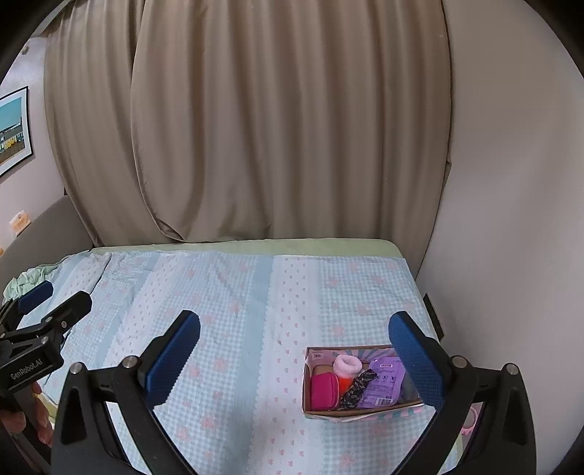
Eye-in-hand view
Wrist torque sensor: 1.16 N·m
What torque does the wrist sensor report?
1.16 N·m
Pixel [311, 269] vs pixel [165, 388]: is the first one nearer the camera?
No.
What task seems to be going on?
Two black grippers seem to be sorting or packing small items in an open container.
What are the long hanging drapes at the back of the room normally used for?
They are normally used to cover a window and block light or give privacy.
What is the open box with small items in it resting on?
The bed
